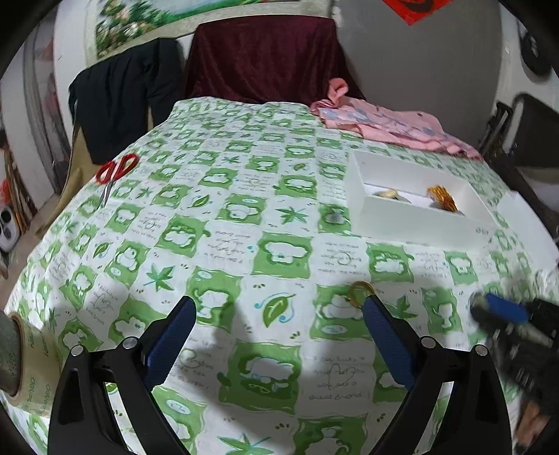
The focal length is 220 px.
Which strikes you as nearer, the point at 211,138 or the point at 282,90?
the point at 211,138

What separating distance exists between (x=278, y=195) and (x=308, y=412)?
19.8 centimetres

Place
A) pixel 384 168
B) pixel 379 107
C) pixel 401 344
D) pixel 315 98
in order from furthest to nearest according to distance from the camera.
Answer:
pixel 379 107
pixel 315 98
pixel 384 168
pixel 401 344

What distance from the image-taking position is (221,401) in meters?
0.092

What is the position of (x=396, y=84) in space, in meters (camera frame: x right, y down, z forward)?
(0.438, -0.547, 0.590)

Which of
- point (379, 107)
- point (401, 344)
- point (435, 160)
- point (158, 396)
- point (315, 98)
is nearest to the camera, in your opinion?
point (401, 344)

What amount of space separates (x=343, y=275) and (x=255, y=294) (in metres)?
0.070

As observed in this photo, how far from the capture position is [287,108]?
0.480 metres

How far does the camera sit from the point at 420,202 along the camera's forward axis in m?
0.237

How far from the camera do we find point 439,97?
22.12 inches

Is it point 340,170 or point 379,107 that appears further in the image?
point 379,107

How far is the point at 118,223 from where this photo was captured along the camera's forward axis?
19.3 centimetres

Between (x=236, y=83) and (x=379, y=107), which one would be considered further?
(x=379, y=107)

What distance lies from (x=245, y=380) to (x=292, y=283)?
7.7cm

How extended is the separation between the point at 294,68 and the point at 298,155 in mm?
369

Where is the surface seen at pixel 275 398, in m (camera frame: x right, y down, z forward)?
(-0.002, 0.098, 0.096)

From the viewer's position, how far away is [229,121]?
0.425 meters

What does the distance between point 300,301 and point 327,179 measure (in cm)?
16.5

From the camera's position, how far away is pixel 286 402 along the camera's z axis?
3.71 inches

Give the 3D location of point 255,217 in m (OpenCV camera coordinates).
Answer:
(-0.023, -0.009, 0.203)

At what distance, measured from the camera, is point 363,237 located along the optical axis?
0.629 feet

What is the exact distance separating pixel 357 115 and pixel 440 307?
17.99 inches

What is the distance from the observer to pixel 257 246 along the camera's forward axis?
179 mm
